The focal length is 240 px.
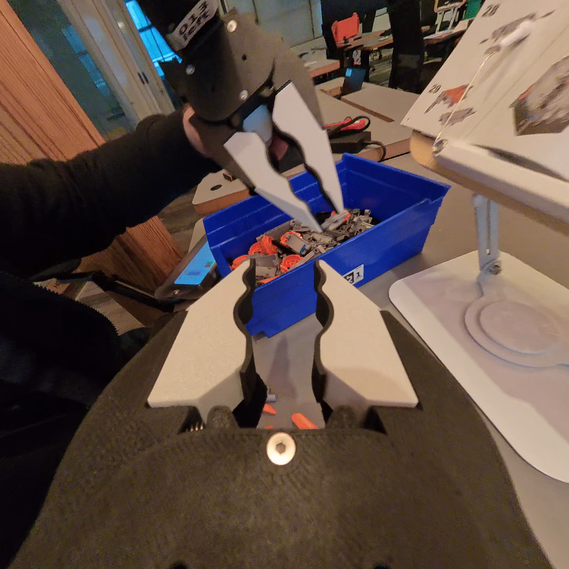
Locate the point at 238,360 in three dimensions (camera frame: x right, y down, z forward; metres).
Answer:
(-0.014, 0.023, 0.073)

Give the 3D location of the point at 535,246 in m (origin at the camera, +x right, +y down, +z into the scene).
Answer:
(0.332, -0.050, 0.317)

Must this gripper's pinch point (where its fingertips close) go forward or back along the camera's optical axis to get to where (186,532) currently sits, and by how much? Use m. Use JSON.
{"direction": "back", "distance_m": 0.113}

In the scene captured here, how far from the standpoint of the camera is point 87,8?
10.102 feet

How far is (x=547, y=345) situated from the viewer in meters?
0.227

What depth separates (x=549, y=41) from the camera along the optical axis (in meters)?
0.157

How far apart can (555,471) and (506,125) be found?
0.824 ft

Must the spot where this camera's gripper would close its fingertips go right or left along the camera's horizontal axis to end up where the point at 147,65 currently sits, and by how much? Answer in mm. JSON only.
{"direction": "left", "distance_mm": 2488}

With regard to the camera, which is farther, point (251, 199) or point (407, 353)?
point (251, 199)

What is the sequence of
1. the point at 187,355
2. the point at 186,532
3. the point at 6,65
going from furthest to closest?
the point at 6,65 → the point at 187,355 → the point at 186,532

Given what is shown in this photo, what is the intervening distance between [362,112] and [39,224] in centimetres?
93.7

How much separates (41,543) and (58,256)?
40.8cm

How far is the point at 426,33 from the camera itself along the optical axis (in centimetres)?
222.0

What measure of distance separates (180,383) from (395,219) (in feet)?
0.915

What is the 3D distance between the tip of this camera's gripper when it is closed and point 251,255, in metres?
0.255

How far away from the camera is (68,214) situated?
31.0 centimetres

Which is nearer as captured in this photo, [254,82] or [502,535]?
[502,535]

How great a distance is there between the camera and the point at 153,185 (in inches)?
12.17

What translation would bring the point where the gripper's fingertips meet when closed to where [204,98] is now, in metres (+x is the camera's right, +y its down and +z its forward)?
(-0.060, -0.123, 0.025)

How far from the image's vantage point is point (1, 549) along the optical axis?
184 mm

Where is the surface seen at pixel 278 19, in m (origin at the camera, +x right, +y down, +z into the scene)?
(-0.126, -5.497, 4.956)

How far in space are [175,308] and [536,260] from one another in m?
0.522

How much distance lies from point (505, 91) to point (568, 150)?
0.253 ft

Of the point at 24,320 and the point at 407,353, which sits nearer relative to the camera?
the point at 407,353

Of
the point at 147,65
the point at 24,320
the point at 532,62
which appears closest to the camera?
the point at 532,62

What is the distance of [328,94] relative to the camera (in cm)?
123.0

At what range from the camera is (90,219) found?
0.328m
